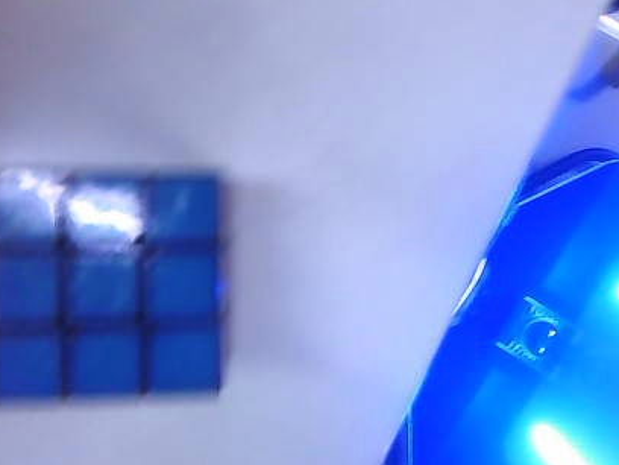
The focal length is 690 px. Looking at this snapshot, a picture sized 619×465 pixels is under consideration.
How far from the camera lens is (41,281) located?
0.178 metres

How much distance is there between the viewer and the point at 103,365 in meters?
0.180

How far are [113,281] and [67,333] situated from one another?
0.017 meters

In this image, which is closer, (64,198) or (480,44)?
(64,198)

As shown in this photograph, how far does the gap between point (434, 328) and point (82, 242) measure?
12.4 cm

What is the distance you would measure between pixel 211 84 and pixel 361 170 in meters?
0.059

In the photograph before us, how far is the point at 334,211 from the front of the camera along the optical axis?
0.239m

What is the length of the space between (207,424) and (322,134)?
107 millimetres

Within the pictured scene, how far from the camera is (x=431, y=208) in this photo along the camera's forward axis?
9.47 inches

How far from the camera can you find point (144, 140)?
0.769ft

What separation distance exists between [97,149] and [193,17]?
0.055 metres

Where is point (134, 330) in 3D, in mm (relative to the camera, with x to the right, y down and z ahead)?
(-45, 25, 180)

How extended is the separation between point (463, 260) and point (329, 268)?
48mm

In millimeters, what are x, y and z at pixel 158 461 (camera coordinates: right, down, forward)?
(-51, 77, 239)

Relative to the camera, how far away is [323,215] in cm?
23.9

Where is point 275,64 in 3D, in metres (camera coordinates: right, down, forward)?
(-0.012, -0.058, 0.236)

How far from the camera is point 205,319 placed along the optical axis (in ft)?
0.595

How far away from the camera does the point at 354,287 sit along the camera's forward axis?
240 millimetres

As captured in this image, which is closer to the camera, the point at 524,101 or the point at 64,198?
the point at 64,198

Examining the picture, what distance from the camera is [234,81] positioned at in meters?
0.235
